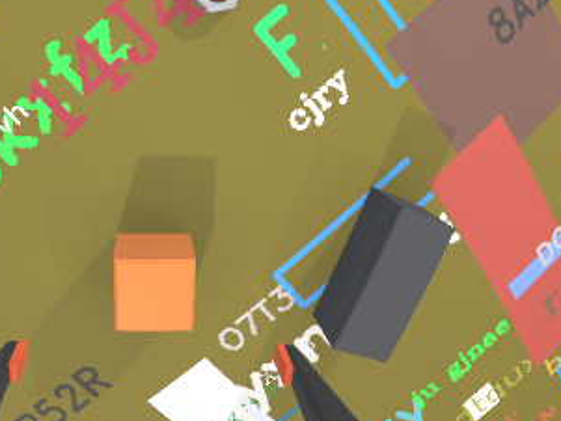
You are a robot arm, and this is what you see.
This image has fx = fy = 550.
Operator: For this image, determine the depth of the box located at (381, 276). [m]
Robot: 0.255 m.
Operator: In this photo, does the spot at (520, 373) lie less than 0.2 m from the point the shot was taken from?
Robot: No.
Operator: I'm wondering how far the box located at (381, 276) is from the spot at (520, 373). [m]
Robot: 0.178 m.
Operator: Please report the distance between the lens and the cube located at (153, 282). [m]
Robot: 0.232 m.
